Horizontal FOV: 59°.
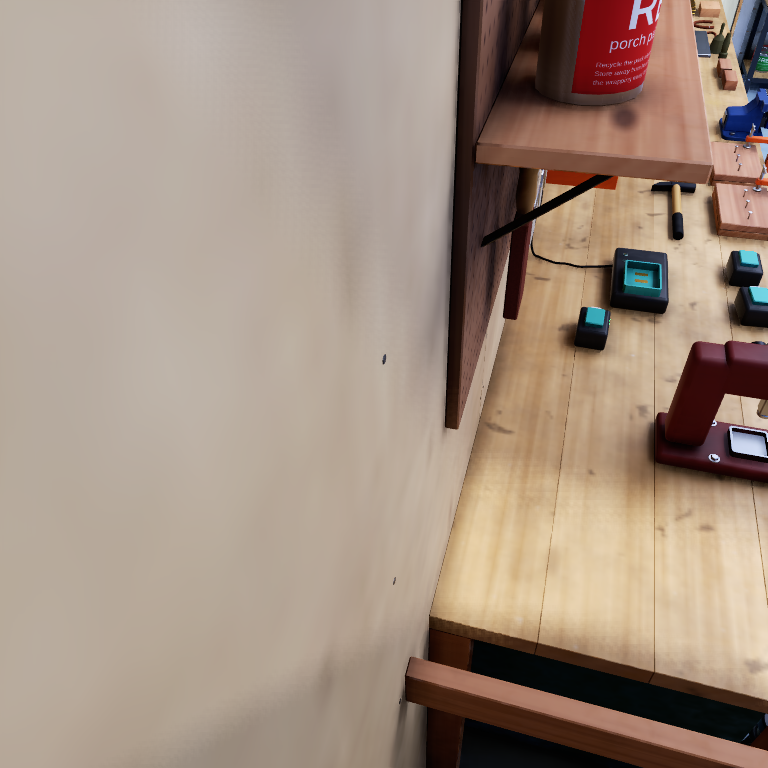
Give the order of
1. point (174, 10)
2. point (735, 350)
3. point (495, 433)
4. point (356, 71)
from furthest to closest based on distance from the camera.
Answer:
1. point (495, 433)
2. point (735, 350)
3. point (356, 71)
4. point (174, 10)

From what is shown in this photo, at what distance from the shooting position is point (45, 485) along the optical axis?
0.543 ft

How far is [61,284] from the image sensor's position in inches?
6.27

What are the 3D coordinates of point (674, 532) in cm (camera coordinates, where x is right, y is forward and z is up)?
(50.2, 116.3, -25.7)

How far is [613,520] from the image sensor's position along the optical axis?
3.890 ft

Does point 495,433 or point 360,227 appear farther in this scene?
point 495,433

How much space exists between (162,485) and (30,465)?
6.2cm

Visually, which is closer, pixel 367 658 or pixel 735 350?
pixel 367 658

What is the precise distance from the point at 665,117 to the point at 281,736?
0.610 metres

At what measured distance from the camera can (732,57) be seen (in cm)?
289.8

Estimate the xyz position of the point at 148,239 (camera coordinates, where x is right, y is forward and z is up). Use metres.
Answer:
(-0.066, 0.189, 0.041)

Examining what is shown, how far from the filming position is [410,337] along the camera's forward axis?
564 millimetres

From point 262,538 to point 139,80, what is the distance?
20.4 centimetres

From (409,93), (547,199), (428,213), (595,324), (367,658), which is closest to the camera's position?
(409,93)

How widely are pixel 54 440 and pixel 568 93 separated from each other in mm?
633

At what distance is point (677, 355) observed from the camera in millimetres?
1499

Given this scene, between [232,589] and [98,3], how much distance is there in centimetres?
22.1

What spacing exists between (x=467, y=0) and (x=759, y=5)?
18.243ft

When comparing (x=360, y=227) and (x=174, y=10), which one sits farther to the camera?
(x=360, y=227)

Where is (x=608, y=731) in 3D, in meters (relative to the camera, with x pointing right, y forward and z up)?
(0.280, 0.839, -0.433)

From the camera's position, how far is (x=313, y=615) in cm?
41.8

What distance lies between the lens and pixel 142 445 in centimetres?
20.4

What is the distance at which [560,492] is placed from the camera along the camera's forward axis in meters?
1.234
